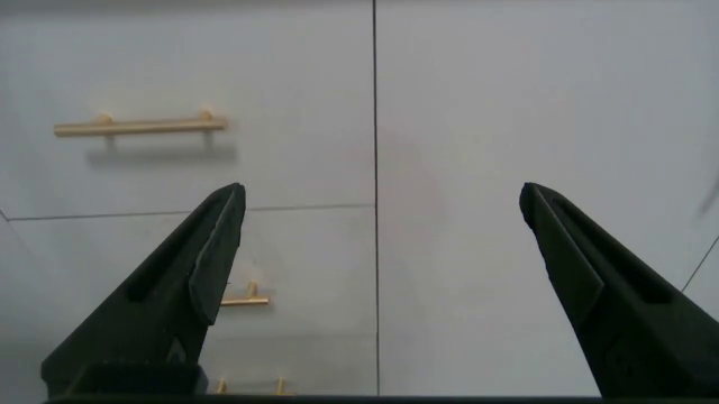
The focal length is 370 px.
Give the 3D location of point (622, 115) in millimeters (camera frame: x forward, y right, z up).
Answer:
(339, 250, 82)

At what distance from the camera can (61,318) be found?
19.06 inches

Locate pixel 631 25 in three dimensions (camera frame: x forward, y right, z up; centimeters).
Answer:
(29.2, 22.3, 14.4)

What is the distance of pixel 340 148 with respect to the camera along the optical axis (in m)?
0.351

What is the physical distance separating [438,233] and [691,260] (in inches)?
13.31

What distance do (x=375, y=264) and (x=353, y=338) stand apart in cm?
14.9

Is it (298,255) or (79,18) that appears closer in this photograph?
(79,18)

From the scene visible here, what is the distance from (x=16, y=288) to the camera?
45.0cm

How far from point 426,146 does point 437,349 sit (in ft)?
1.124

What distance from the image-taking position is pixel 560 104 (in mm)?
331

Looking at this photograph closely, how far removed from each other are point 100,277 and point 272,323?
0.217 m

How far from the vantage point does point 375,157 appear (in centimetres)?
36.2

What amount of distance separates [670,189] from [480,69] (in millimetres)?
269

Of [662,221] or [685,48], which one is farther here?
[662,221]

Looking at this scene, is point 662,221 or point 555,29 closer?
point 555,29

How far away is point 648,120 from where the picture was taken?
34.3cm

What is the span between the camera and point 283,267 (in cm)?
43.7

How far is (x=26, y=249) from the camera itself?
0.410 meters

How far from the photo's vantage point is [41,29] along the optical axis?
27.9cm

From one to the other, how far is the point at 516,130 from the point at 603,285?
292 mm

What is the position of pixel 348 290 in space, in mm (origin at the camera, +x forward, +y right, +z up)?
(463, -10, -112)
